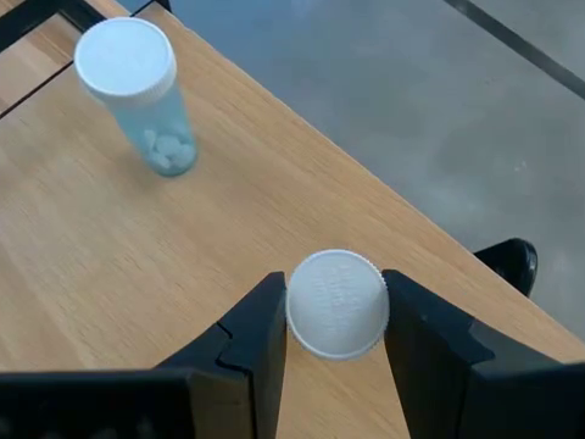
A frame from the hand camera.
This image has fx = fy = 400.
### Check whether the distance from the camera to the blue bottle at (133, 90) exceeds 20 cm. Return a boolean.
false

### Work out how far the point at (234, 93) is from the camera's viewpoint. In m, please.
The depth is 0.179 m.

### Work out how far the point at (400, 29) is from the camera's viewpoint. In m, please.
1.454 m or so.

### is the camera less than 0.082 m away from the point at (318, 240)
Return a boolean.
false

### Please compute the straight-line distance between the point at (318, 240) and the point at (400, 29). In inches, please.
Looks like 60.1 in.

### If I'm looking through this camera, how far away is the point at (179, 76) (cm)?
Estimated at 17.9 cm.

